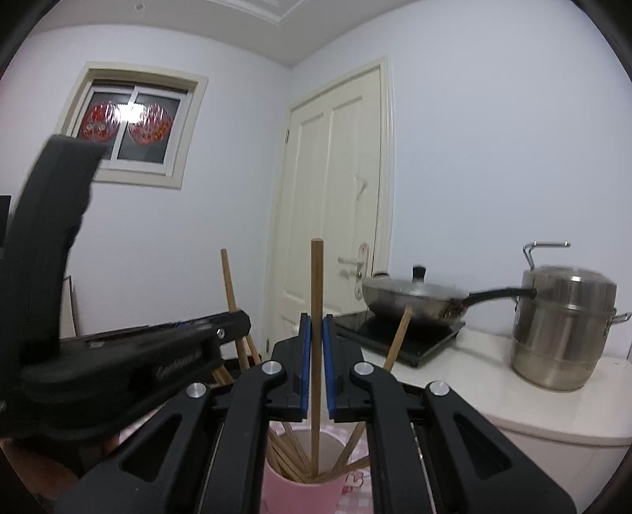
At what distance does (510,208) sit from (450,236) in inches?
10.18

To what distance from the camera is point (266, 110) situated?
1.624 metres

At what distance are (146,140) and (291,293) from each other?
1429 mm

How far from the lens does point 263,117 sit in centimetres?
161.7

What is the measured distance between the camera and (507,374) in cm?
36.3

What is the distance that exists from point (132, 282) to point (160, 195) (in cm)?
55.9

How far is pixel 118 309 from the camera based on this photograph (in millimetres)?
1120

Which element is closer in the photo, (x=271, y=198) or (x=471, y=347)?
(x=471, y=347)

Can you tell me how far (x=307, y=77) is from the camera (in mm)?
1517

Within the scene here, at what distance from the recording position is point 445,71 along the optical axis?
73.6cm

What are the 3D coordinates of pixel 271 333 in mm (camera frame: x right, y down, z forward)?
(-318, 546, 1698)

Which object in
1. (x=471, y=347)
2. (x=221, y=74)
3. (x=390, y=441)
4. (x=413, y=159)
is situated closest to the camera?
(x=390, y=441)

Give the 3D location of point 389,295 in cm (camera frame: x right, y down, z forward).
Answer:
(17.7, 8.8, 55.8)

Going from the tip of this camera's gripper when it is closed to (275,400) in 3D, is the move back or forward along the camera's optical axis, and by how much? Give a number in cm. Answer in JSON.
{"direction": "back", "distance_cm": 6.2}

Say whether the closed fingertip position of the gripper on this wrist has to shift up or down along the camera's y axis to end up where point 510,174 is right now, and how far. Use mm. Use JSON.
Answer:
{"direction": "up", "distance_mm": 321}

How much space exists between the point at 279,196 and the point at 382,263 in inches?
38.00

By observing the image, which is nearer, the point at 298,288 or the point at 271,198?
the point at 298,288

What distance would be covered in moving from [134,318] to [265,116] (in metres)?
1.705

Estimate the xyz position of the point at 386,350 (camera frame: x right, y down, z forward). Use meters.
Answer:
(0.151, 0.195, 0.476)

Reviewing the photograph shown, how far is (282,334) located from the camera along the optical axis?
1585 millimetres

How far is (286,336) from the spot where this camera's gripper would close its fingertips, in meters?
1.510

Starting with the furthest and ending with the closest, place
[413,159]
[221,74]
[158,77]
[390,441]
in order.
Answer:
[221,74] > [158,77] > [413,159] > [390,441]

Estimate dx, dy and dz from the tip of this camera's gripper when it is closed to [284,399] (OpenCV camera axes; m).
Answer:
(-0.011, 0.008, -0.061)

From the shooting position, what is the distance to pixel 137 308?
3.959ft

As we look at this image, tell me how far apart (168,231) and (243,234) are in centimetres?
52.6

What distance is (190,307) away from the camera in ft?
4.720

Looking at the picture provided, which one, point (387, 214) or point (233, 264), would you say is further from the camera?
point (233, 264)
